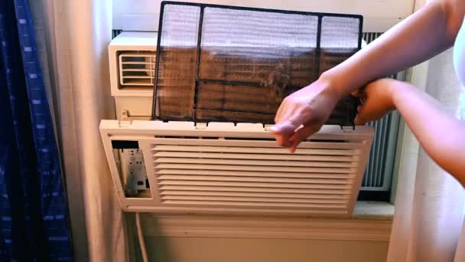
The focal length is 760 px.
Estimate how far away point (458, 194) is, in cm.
131.0
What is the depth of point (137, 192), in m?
1.390
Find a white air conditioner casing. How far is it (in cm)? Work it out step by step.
Pixel: (238, 168)
Opposite edges: (109, 162), (362, 175)
Size in pixels = √((362 − 109)² + (175 − 162)²) = 253 px
Real size ≈ 44.0 cm
Distance from the camera = focal length × real size / size in pixels = 760 × 44.0 / 253 = 132.2 cm
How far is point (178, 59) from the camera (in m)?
1.262
